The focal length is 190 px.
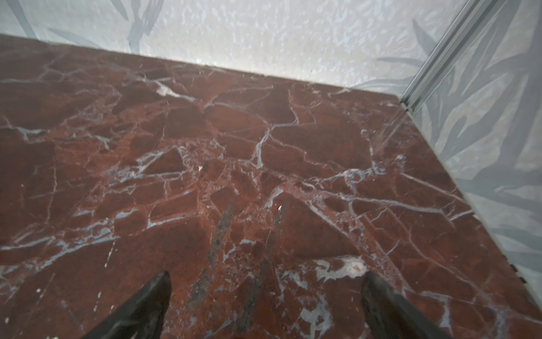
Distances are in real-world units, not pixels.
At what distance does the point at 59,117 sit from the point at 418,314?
38.0 centimetres

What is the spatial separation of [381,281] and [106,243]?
20.5 cm

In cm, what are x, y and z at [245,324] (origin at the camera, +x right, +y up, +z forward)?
(-1.4, -10.8, 14.4)

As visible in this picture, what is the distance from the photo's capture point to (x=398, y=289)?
0.171 meters

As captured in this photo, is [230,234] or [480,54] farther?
[480,54]

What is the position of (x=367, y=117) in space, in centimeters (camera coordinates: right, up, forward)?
(18.0, 8.7, 33.3)

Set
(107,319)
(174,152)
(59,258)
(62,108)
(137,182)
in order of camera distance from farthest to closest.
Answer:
1. (62,108)
2. (174,152)
3. (137,182)
4. (59,258)
5. (107,319)

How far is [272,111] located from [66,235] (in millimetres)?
274

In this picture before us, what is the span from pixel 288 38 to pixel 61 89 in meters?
0.380

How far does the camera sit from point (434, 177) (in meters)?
0.264

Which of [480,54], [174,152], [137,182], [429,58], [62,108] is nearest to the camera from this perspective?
[137,182]

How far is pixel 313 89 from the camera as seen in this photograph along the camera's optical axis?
367 mm

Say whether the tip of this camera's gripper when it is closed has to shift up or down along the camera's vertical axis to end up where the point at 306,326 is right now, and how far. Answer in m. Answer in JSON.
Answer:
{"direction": "down", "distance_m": 0.062}

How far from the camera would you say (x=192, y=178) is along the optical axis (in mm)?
215

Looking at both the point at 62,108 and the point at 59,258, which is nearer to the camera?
the point at 59,258

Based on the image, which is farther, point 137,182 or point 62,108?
point 62,108

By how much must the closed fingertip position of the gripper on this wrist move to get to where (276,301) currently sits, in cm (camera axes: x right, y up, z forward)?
(1.1, -4.9, 6.1)

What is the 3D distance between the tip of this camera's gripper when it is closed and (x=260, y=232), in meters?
0.093

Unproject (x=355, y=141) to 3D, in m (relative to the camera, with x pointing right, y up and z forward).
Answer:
(0.139, 0.042, 0.290)

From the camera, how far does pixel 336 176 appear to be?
0.798ft

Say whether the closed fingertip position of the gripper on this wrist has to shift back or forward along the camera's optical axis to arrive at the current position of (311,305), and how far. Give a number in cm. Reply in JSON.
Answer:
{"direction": "forward", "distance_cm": 6.2}

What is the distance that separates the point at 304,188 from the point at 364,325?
0.125 metres

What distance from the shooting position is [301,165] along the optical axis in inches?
9.70

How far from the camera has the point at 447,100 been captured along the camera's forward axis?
36.5 cm

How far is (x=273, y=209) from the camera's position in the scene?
0.204 meters

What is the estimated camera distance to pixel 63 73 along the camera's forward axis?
0.997ft

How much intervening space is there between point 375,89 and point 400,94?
0.062m
